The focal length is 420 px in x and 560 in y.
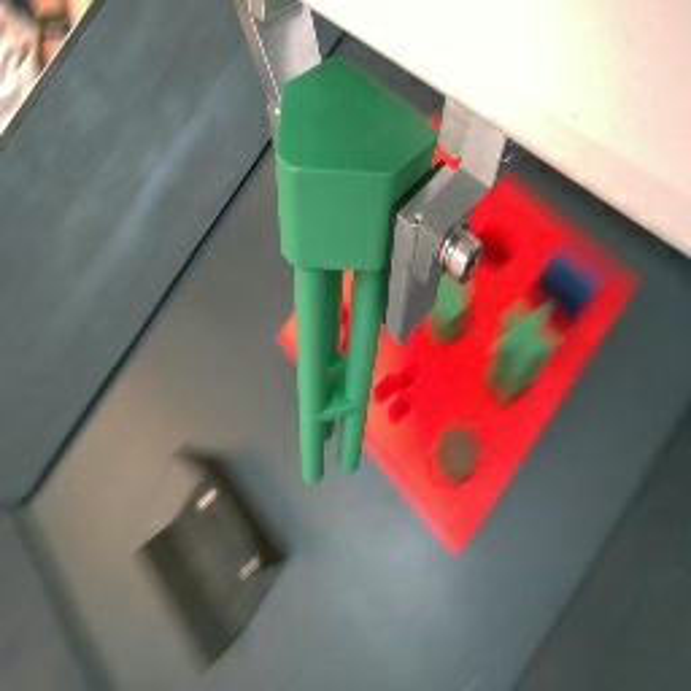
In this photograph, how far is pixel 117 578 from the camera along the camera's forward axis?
48.2 cm

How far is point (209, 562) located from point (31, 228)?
1.150 feet

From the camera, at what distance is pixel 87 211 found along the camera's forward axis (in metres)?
0.492

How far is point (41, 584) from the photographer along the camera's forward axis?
1.617 feet

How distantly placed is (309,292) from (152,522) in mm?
442

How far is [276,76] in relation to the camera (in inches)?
5.08

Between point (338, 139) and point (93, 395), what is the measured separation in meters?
0.529

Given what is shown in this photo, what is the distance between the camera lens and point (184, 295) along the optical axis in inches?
21.02

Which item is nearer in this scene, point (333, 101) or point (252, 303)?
point (333, 101)

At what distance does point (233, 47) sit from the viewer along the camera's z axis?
1.668 feet

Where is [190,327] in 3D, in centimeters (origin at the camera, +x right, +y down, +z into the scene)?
(-18.3, -1.7, 52.3)

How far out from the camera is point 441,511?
362mm

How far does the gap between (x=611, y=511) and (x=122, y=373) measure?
0.550 meters

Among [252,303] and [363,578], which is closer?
[363,578]

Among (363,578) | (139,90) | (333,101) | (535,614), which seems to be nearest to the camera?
(333,101)

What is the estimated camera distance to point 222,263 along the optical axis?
1.735 feet

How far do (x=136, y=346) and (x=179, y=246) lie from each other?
0.367 feet

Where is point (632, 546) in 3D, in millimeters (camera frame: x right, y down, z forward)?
(247, 126, 349)

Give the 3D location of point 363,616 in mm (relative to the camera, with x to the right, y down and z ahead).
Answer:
(25, 198, 408)

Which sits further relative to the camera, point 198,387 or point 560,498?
point 198,387

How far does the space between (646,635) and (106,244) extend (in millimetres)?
600

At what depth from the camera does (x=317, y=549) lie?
0.432 m

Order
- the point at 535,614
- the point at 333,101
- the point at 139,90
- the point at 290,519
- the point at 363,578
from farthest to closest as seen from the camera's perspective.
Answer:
the point at 139,90, the point at 290,519, the point at 363,578, the point at 535,614, the point at 333,101
